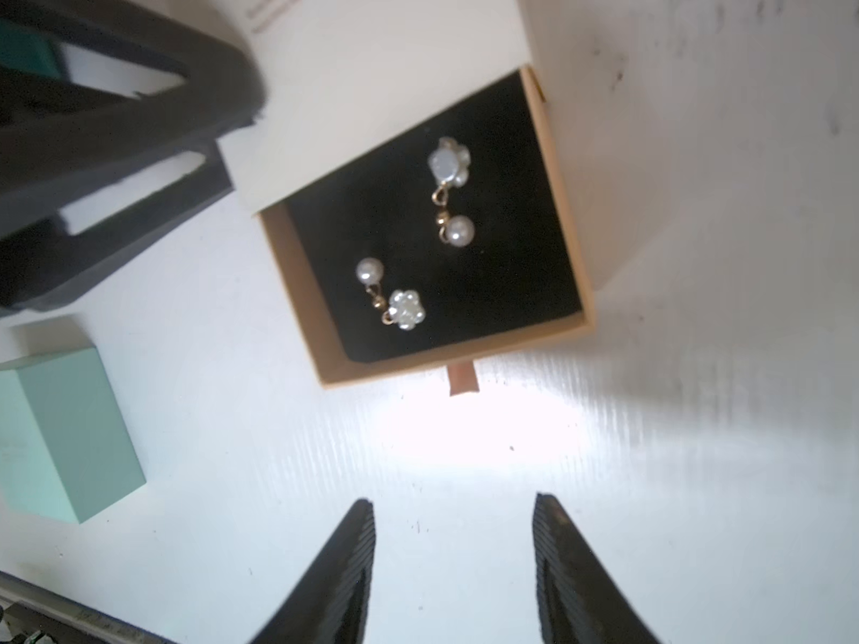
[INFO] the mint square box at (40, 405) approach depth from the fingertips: 99 millimetres
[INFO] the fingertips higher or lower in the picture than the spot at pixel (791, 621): higher
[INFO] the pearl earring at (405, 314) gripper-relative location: left by 12 millimetres; up by 39 millimetres; forward by 38 millimetres
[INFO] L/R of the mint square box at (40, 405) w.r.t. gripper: left
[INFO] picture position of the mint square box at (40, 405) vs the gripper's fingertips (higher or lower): higher
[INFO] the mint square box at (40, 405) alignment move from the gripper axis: left by 230 millimetres; down by 46 millimetres
